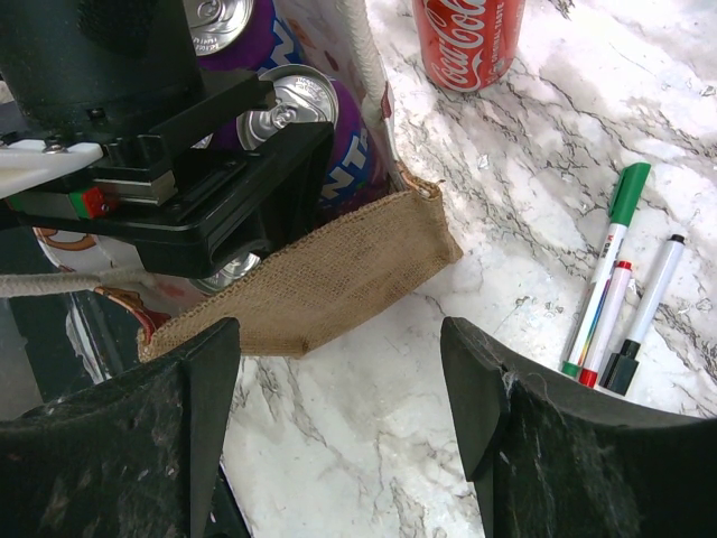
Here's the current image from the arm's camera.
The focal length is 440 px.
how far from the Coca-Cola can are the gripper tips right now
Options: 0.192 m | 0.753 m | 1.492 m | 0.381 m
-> 0.192 m
